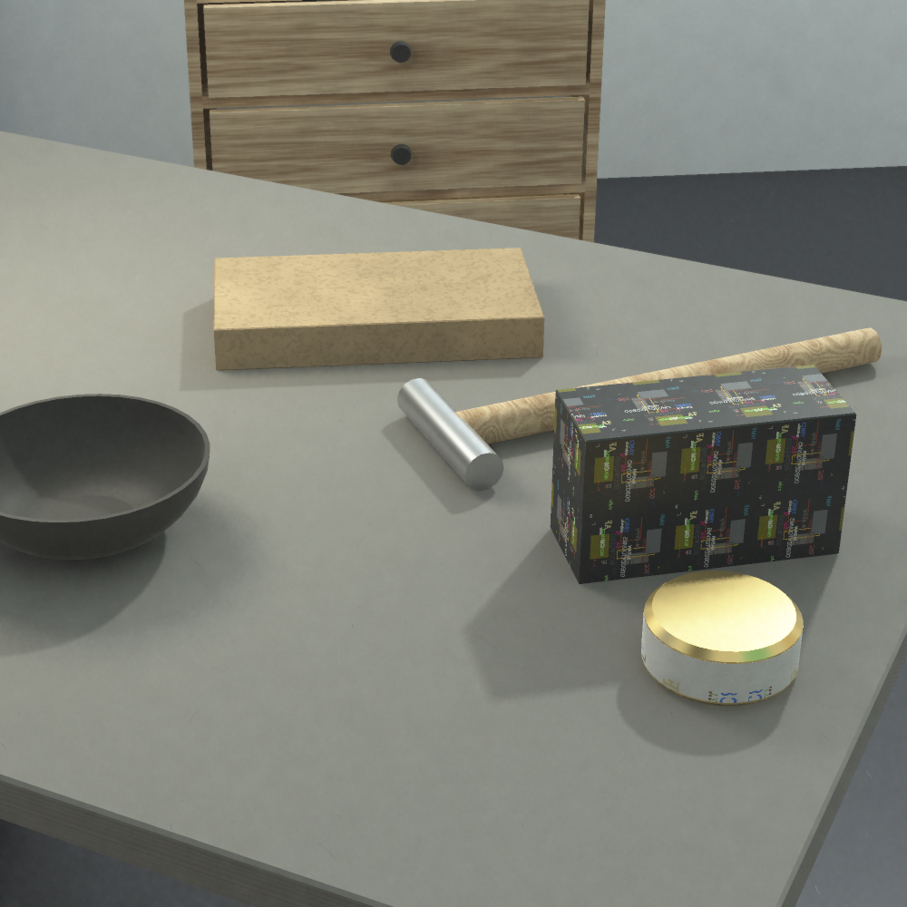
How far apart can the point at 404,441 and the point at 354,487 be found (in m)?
0.07

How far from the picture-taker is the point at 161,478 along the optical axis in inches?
46.74

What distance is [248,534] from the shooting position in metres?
1.16

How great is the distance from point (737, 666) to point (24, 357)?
607mm

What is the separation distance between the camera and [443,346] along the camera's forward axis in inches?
53.31

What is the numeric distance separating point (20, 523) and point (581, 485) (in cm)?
31.6

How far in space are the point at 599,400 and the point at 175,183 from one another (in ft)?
2.18

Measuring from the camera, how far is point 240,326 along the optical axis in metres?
1.33

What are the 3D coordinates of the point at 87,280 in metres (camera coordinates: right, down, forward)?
(-0.281, -0.133, 1.475)

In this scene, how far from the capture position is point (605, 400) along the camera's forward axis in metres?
1.11

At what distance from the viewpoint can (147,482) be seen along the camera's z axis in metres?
1.19

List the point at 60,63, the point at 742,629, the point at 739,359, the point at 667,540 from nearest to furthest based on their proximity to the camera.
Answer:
the point at 742,629 < the point at 667,540 < the point at 739,359 < the point at 60,63

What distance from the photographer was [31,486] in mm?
1185

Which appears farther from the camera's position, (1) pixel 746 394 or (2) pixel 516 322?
(2) pixel 516 322

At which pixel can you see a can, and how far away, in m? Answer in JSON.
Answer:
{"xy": [721, 638], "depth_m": 1.007}

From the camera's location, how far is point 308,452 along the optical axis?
1246 millimetres

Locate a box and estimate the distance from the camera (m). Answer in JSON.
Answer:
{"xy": [699, 473], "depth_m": 1.093}

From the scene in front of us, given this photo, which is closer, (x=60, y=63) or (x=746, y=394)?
(x=746, y=394)

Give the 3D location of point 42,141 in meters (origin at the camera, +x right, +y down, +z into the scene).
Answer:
(-0.372, -0.282, 1.737)
